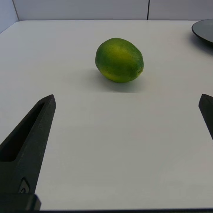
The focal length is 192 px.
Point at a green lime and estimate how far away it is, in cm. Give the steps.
Position in the image: (119, 59)
Endpoints: (100, 45), (138, 76)
Size in pixels = √((138 - 100)² + (76 - 45)²) = 49 px
Physical size ≈ 7.6 cm
Depth = focal length · physical size / size in pixels = 192 · 7.6 / 49 = 29.8 cm
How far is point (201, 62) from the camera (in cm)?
37.7
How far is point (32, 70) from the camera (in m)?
0.360
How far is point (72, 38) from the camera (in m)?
0.485
